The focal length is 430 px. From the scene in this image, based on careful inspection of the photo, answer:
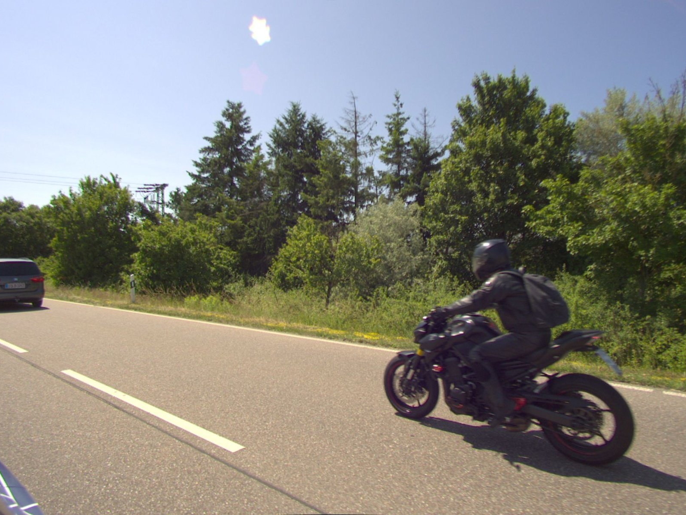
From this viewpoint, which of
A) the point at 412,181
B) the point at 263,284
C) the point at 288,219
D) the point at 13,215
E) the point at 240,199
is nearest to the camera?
the point at 412,181

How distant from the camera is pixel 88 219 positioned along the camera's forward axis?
25.9 meters

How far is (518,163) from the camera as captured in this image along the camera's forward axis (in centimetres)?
1426

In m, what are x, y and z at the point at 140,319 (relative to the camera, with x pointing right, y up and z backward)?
(-5.52, -1.66, -11.55)

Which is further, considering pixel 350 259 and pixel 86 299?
pixel 86 299

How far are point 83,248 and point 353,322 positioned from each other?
70.1 ft

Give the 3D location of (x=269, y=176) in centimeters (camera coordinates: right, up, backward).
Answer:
(-476, 514, -2775)

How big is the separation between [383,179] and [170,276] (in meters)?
12.4

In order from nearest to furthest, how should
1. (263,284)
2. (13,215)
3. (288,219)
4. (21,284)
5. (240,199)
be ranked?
(21,284) → (263,284) → (288,219) → (240,199) → (13,215)

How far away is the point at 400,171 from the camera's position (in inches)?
936

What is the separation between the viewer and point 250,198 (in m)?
30.8

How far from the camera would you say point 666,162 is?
9351 mm

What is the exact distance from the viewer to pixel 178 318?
1173cm

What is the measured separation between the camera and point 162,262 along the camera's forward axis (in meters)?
20.5

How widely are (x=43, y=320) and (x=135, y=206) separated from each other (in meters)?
19.9

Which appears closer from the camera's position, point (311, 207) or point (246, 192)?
point (311, 207)

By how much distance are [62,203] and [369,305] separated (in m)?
23.3

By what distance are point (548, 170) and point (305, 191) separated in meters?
15.1

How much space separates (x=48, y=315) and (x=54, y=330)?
396cm

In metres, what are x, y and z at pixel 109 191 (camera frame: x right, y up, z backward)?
(-15.81, 4.36, -28.61)

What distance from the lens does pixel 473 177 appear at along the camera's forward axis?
15.5m

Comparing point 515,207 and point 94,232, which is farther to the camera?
point 94,232

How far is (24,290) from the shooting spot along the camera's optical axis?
1235 centimetres
